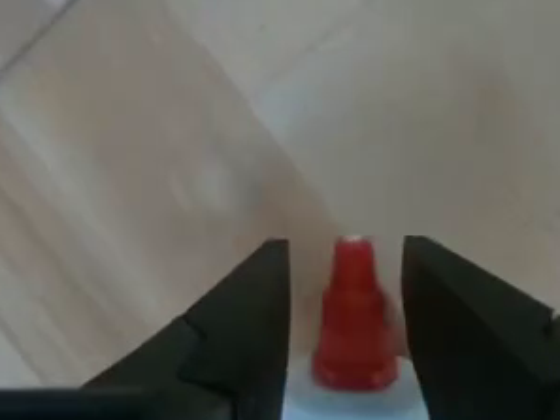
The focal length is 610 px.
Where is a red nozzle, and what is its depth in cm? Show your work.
Pixel: (353, 313)
Edge pixels: (355, 236), (355, 390)
Span in pixels = 390 - 236 = 154 px
Real span ~ 2.9 cm
Depth = focal length * real span / span in pixels = 610 * 2.9 / 154 = 11.5 cm
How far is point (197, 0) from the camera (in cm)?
12.4
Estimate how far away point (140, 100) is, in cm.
12.8
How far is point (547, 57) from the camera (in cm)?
11.6
